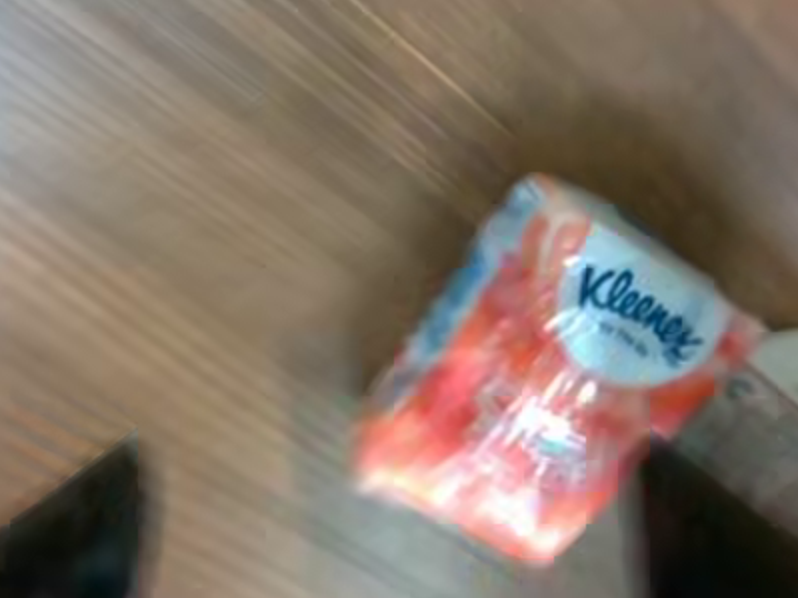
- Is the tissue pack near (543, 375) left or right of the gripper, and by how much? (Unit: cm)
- 2.8 centimetres right
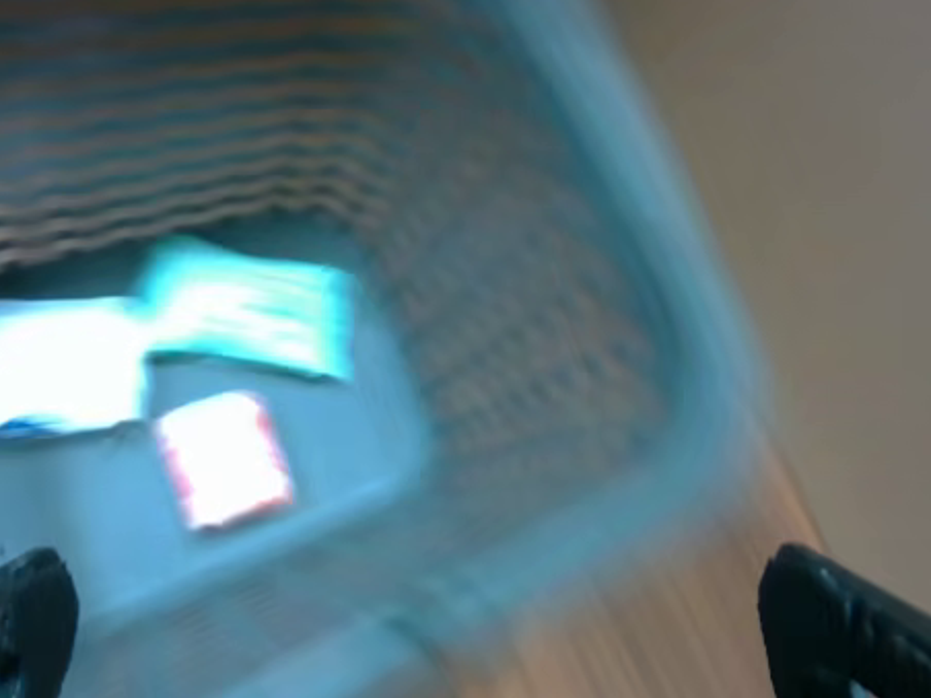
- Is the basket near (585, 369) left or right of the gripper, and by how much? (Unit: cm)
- 8.5 centimetres right
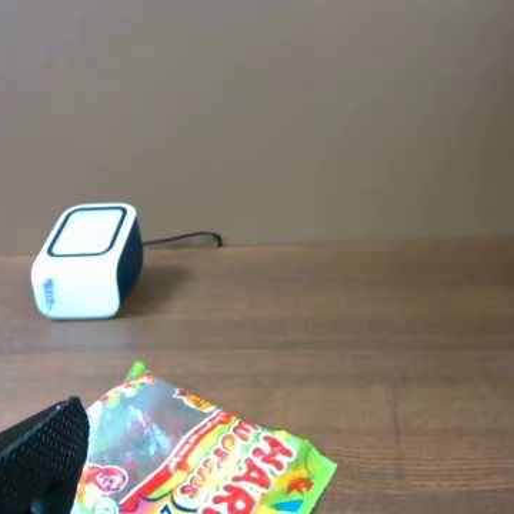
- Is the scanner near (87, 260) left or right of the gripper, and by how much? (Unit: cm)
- 22.9 centimetres left
